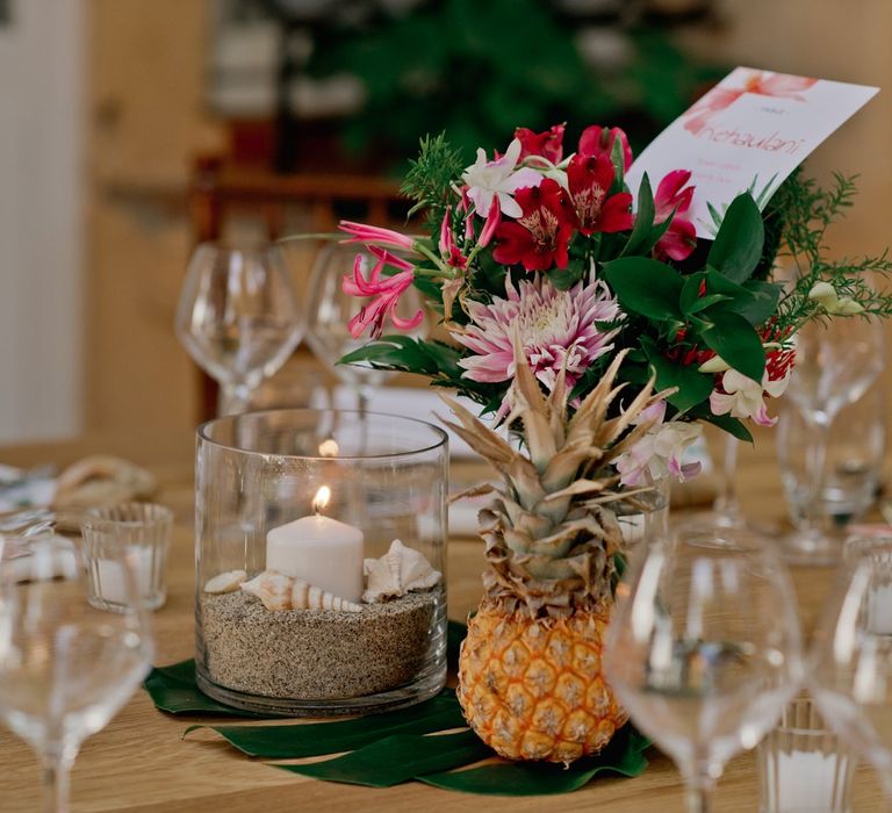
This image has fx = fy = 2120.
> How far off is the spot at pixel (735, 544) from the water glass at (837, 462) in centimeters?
about 71.0 cm
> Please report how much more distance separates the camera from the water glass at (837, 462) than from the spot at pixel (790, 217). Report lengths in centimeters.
about 43.5 cm
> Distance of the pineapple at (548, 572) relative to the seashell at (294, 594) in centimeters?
about 14.6 cm
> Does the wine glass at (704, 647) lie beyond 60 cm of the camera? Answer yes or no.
yes
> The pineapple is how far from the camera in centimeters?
about 103.4 cm
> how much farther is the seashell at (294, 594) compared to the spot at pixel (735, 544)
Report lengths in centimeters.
about 20.0 cm
